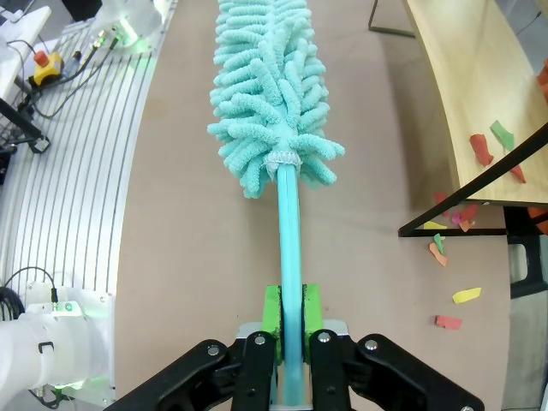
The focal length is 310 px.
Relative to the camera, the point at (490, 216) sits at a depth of 36.1 cm.
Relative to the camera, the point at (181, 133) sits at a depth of 46.7 cm.
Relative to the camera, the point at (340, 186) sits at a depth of 40.6 cm.
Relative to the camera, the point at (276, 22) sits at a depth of 16.7 cm.
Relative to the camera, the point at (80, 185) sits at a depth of 60.2 cm.
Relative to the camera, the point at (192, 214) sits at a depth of 43.0 cm.
